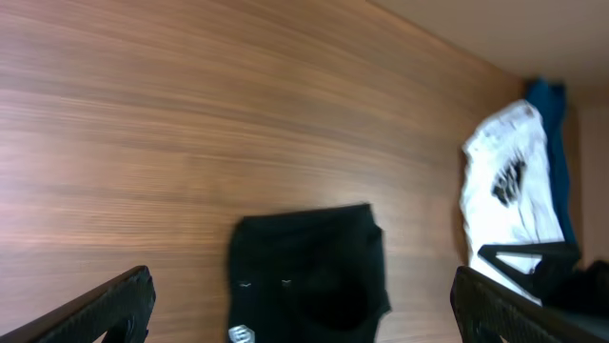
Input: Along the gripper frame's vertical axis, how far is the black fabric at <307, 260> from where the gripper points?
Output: down by 198 mm
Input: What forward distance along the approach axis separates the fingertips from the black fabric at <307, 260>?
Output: about 228 mm
